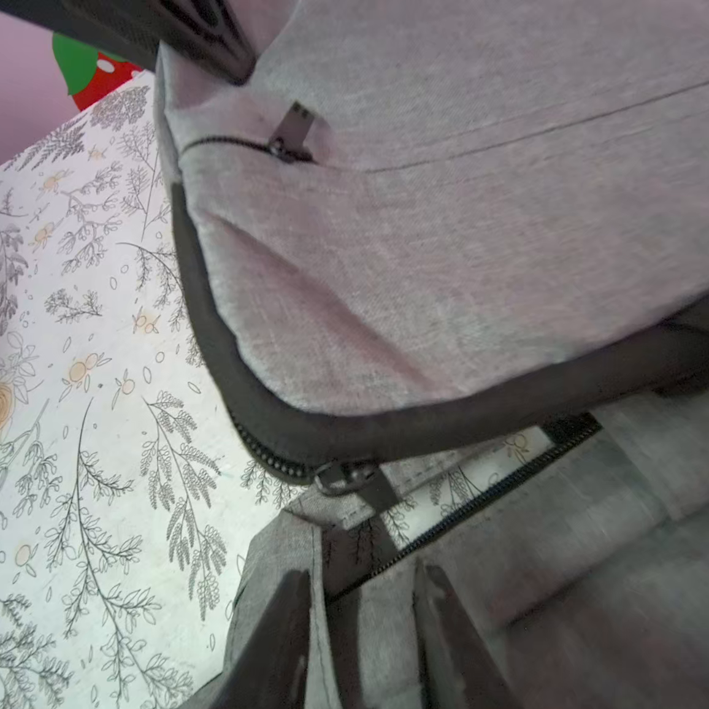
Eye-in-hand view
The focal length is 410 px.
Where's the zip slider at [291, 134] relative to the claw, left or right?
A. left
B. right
A. left
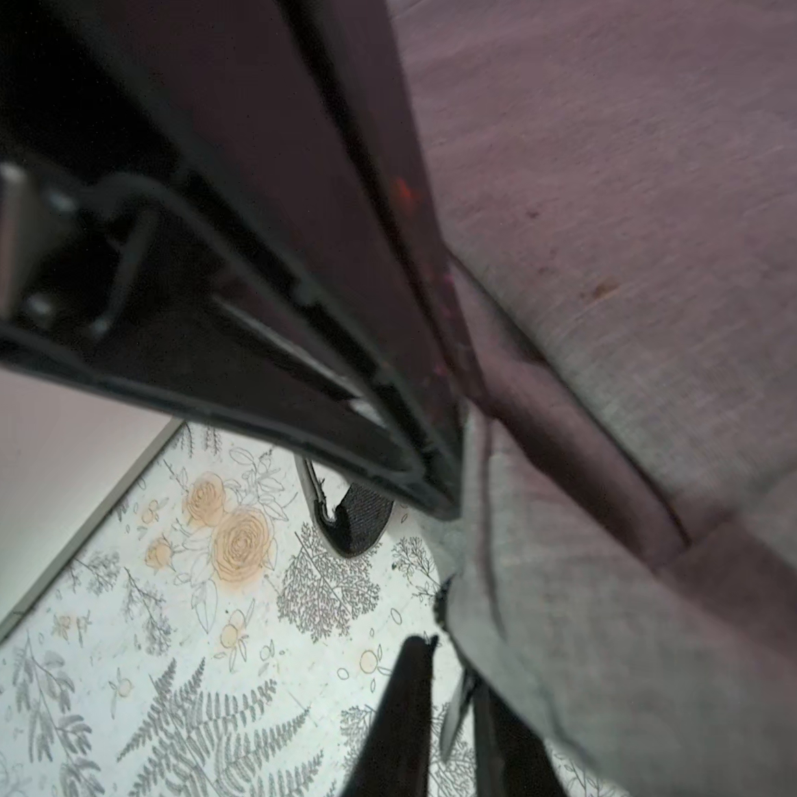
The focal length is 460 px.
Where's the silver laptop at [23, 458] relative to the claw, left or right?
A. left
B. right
A. left
